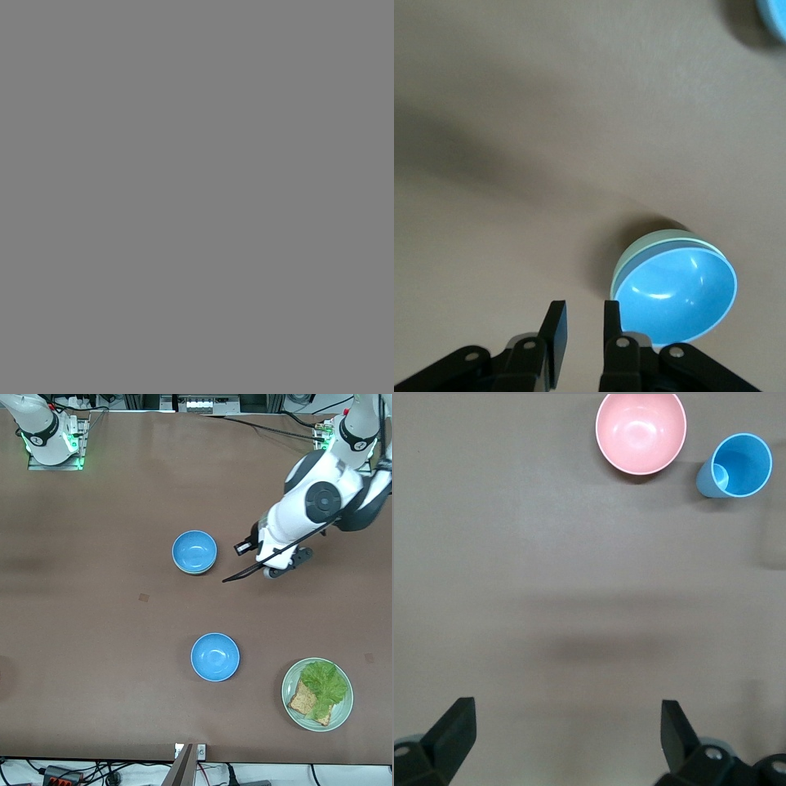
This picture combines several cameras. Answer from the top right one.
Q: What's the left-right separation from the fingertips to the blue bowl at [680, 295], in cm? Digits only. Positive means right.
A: +10.0
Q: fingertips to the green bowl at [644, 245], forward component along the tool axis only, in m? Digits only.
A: 0.160
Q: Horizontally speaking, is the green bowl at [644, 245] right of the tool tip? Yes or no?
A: Yes
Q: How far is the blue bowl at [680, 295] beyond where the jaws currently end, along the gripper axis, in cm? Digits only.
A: 20.9
